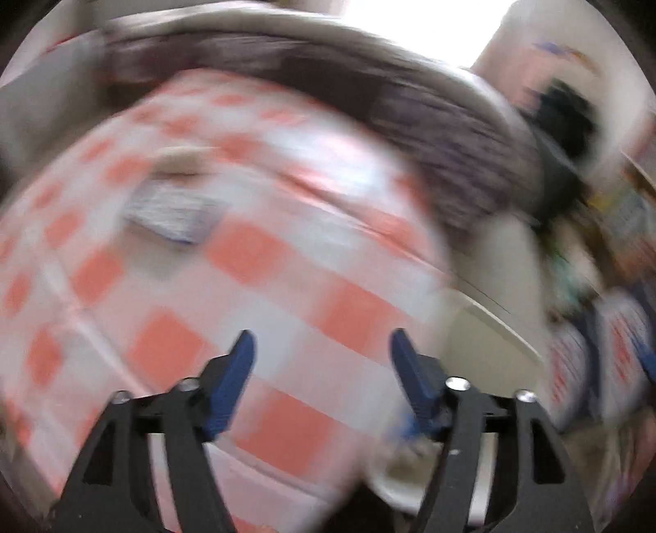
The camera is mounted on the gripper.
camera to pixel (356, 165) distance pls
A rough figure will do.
32 cm.
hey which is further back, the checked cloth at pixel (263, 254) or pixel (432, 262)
Pixel (432, 262).
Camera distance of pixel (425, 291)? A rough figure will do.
24 cm.
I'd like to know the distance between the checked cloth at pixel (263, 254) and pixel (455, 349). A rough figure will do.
25 cm.
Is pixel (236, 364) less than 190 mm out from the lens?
Yes.
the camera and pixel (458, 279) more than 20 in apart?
Yes.
